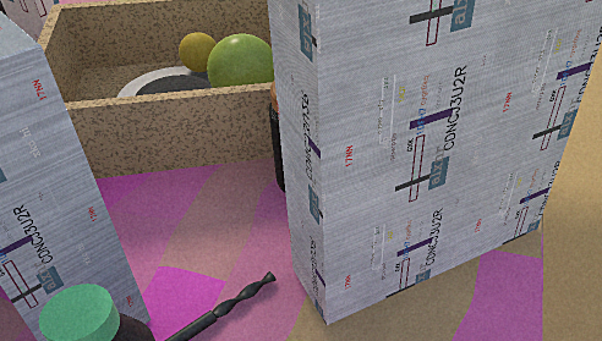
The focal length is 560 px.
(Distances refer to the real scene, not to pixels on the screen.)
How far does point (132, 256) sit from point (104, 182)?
0.318ft

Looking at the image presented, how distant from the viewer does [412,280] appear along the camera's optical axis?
0.406 m

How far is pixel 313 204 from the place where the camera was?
327 millimetres

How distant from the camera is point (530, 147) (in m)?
0.369

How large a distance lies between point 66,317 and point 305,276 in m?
0.181

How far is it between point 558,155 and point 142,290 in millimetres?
319

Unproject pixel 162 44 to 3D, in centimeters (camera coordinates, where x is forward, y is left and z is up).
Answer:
(65.2, 15.3, 14.0)

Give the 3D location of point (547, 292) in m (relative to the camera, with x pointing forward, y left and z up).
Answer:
(1.136, -0.518, -0.257)

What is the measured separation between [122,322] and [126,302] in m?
0.112

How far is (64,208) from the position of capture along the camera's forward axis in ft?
1.028

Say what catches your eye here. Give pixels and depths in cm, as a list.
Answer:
- ball [196,50]: 57.2 cm

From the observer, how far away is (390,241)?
363 millimetres

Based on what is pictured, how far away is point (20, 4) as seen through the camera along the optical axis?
669mm

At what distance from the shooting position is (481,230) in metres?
0.407

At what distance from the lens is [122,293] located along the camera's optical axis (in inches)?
14.69
